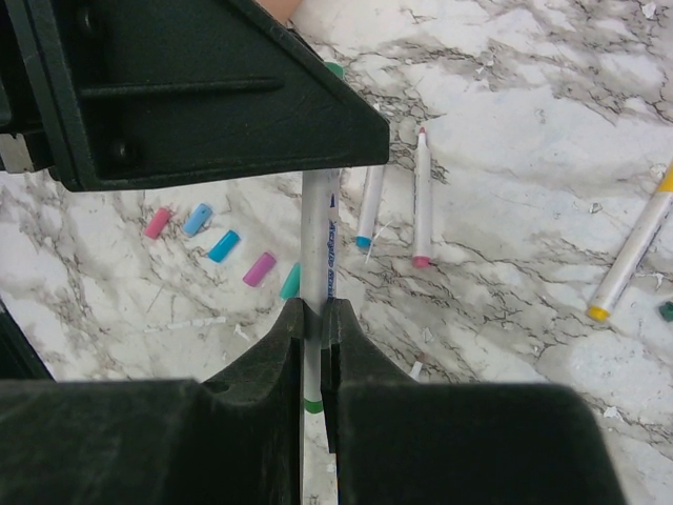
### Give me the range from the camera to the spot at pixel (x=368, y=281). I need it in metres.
0.325 metres

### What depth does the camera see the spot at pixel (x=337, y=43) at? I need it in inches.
14.8 inches

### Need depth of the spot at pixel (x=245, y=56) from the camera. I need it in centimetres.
10.9 centimetres

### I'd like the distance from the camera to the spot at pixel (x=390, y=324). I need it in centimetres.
31.3 centimetres

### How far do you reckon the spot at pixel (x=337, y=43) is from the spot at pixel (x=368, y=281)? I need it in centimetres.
22.1 centimetres

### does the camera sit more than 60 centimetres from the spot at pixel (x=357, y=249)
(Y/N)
N

